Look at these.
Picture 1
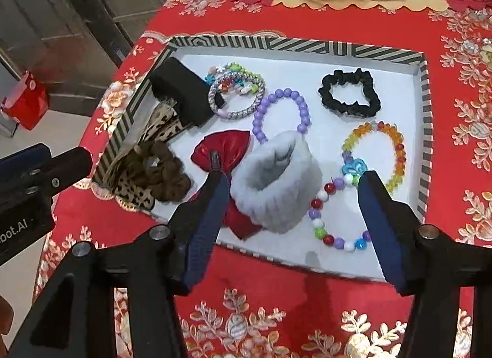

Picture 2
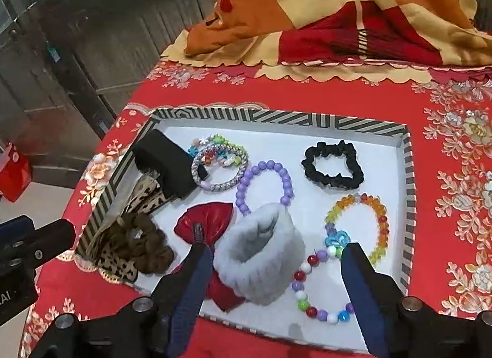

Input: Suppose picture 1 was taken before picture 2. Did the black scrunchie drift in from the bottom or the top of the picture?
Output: the top
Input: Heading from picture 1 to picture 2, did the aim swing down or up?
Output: up
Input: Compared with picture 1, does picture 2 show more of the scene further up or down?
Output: up
